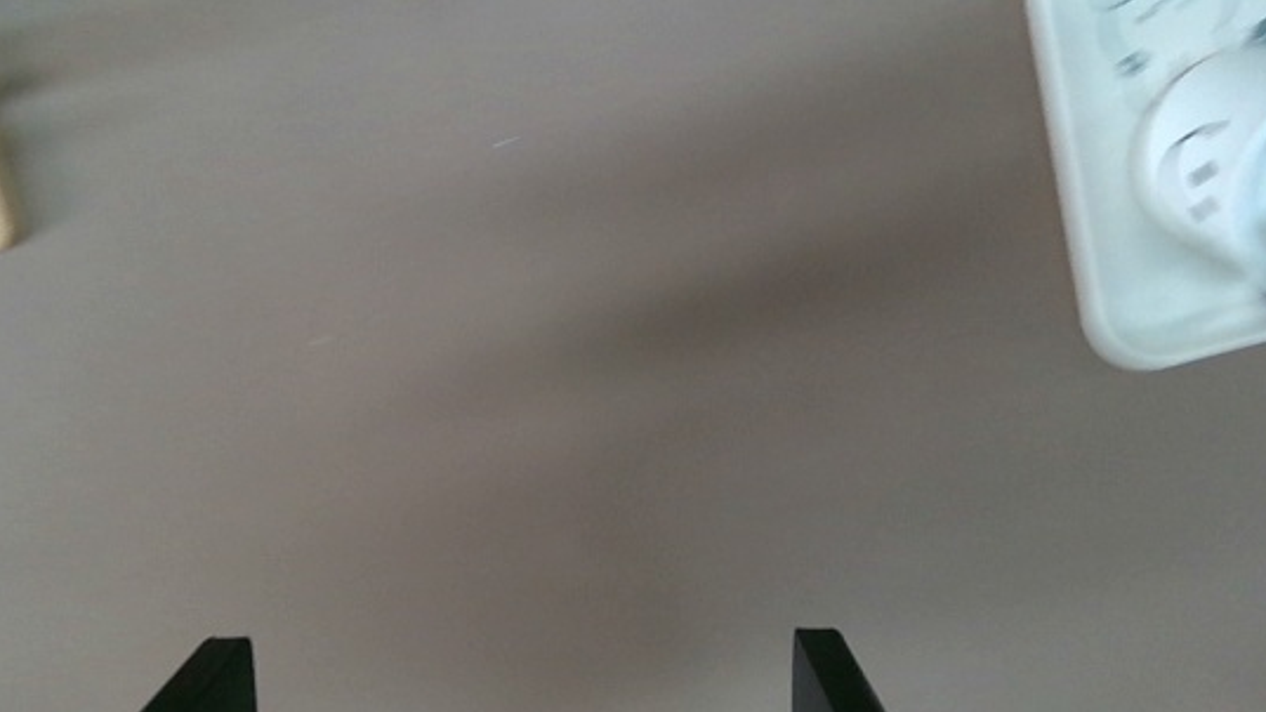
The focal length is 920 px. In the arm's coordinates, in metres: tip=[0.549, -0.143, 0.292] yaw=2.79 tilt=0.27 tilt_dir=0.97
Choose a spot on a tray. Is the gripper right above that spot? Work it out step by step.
Tray: pixel (1146, 300)
Where the gripper would land: (605, 226)
Gap right in the image ≈ 0.259 m
Gap up in the image ≈ -0.037 m
Image right, in the arm's axes = (cos(yaw), sin(yaw)) = (cos(2.79), sin(2.79)) = (-0.939, 0.344)
Image up, in the arm's axes = (-sin(yaw), cos(yaw)) = (-0.344, -0.939)
Move = gap right * image right + gap up * image up = 0.259 * (-0.939, 0.344) + (-0.037) * (-0.344, -0.939) = (-0.230, 0.124) m
New position = tip + move = (0.549, -0.143) + (-0.230, 0.124) = (0.319, -0.019) m
Distance to move = sqrt((-0.230)^2 + 0.124^2) = 0.261 m
Lined up (within 0.02 m)? 0.261 >= 0.02, so no
